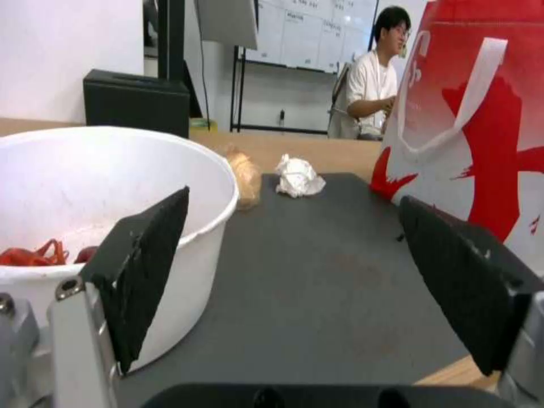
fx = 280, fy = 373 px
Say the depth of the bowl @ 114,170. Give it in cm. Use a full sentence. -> Looking through the camera, the bowl @ 114,170 is about 32.2 cm away.
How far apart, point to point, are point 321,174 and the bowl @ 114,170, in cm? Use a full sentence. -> Point 321,174 and the bowl @ 114,170 are 42.4 cm apart.
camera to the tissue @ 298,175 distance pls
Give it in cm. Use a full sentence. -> The camera is separated from the tissue @ 298,175 by 50.4 cm.
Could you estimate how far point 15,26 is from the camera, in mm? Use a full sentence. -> From where the picture was taken, point 15,26 is about 554 mm away.
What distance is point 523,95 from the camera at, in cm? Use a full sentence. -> From the viewpoint of this photo, point 523,95 is 33.0 cm away.
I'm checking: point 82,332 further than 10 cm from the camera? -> No.
